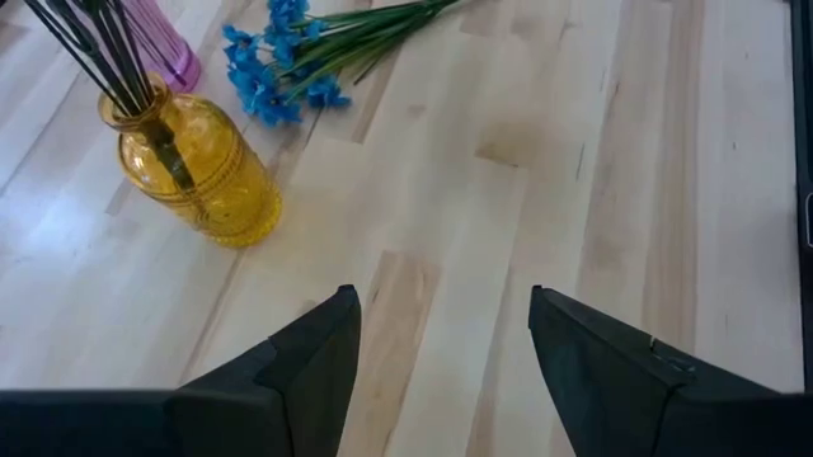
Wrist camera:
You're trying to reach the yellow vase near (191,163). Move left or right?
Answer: left
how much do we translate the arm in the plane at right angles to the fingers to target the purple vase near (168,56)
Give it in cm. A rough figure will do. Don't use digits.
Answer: left by twenty-one centimetres and up by eight centimetres
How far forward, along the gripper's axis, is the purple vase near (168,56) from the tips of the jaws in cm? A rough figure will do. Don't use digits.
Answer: twenty-seven centimetres
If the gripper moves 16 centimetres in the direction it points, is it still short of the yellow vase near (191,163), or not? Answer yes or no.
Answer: no
